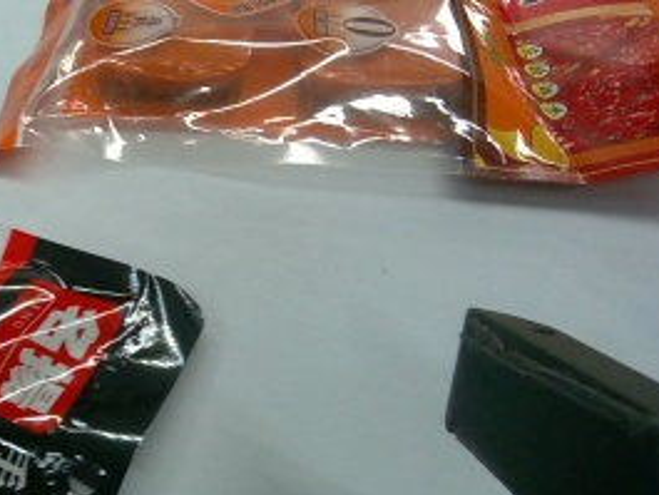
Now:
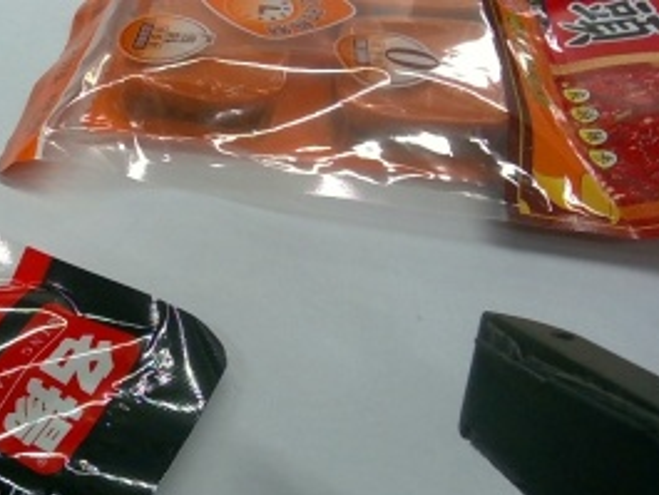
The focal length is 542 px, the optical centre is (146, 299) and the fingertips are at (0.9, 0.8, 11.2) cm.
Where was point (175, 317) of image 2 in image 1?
[154, 284]
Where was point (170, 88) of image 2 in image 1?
[140, 70]
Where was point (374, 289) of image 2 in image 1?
[340, 248]
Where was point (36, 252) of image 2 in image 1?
[21, 234]
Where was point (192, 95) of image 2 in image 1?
[162, 76]
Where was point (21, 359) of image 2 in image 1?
[13, 332]
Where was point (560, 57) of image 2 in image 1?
[514, 16]
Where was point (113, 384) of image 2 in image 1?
[99, 348]
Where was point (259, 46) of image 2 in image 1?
[223, 23]
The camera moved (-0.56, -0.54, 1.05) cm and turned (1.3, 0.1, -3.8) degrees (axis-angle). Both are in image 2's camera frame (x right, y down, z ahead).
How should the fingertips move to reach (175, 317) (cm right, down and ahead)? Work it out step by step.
Match in image 1: (154, 284)
Lens distortion: small
With the camera's turn undone = (154, 284) rotated by (-1.3, -0.1, 3.8) degrees = (154, 297)
Disparity in x = 154 - 175 = -21 px
Pixels from centre = 154 - 146 = 8 px
Depth = (focal length * move right - pixels from centre * move ahead) / disparity = (542 * (-0.56) - 8 * 1.05) / (-21) = (-303.52 - 8.4) / (-21) = -311.92 / (-21) = 14.9 cm
Right of the camera = (x - centre x) * depth / focal length = (175 - 146) * 14.9 / 542 = 0.8 cm
Down from the camera = (y - centre y) * depth / focal length = (317 - 299) * 14.9 / 542 = 0.5 cm
Offset = (right, down, depth) - fingertips = (0.8, 0.5, 14.9) - (0.9, 0.8, 11.2) = (-0.1, -0.3, 3.7) cm
Is that point where the fingertips would close? no
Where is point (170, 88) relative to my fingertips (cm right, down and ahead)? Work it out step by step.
Match in image 1: (140, 70)
Lens distortion: small
With the camera's turn undone = (140, 70) rotated by (-1.3, -0.1, 3.8) degrees = (154, 84)
Disparity in x = 154 - 170 = -16 px
Pixels from centre = 154 - 146 = 8 px
Depth = (focal length * move right - pixels from centre * move ahead) / disparity = (542 * (-0.56) - 8 * 1.05) / (-16) = (-303.52 - 8.4) / (-16) = -311.92 / (-16) = 19.5 cm
Right of the camera = (x - centre x) * depth / focal length = (170 - 146) * 19.5 / 542 = 0.9 cm
Down from the camera = (y - centre y) * depth / focal length = (88 - 299) * 19.5 / 542 = -7.6 cm
Offset = (right, down, depth) - fingertips = (0.9, -7.6, 19.5) - (0.9, 0.8, 11.2) = (0.0, -8.4, 8.3) cm
Is that point where the fingertips would close? no
